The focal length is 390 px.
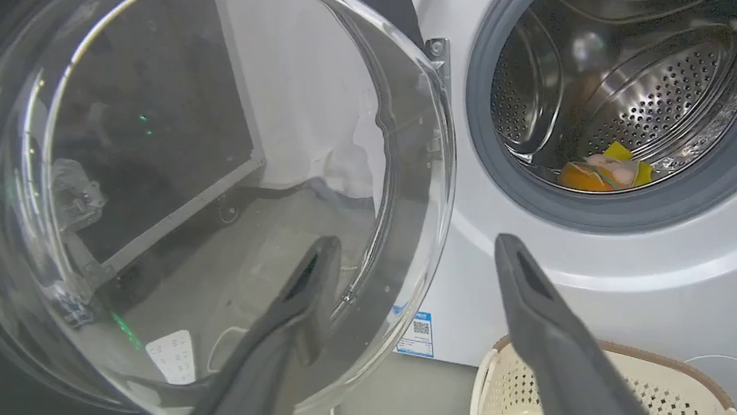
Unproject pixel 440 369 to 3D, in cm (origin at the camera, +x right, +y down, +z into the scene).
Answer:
(13.0, 29.5, 68.4)

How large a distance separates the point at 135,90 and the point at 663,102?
80.3cm

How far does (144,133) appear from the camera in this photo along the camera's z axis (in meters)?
0.21

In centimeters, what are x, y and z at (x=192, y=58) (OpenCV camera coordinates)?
(-9.0, -7.6, 21.3)

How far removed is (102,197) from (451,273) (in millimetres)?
453

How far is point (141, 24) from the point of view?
19.8cm

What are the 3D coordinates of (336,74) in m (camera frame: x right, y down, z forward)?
(-0.019, -0.080, 0.244)

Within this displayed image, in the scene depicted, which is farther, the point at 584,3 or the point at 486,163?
the point at 584,3

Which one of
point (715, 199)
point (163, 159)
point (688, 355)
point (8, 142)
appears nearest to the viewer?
point (8, 142)

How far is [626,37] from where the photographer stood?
2.161 feet

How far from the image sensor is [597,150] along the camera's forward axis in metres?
0.74

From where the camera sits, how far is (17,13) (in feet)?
0.56

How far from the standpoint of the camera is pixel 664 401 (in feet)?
1.56

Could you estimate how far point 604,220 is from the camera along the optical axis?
455 mm

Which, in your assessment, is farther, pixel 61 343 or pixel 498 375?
pixel 498 375

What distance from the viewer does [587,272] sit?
19.34 inches

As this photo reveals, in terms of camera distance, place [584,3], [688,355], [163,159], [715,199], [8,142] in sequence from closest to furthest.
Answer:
[8,142]
[163,159]
[715,199]
[688,355]
[584,3]

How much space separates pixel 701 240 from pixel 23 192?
1.950 feet

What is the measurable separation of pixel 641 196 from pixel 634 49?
0.37 m

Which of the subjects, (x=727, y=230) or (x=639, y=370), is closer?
(x=727, y=230)

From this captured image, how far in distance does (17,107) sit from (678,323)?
652 millimetres

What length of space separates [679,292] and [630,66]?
0.45 meters

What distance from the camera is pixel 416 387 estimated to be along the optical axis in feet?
2.17
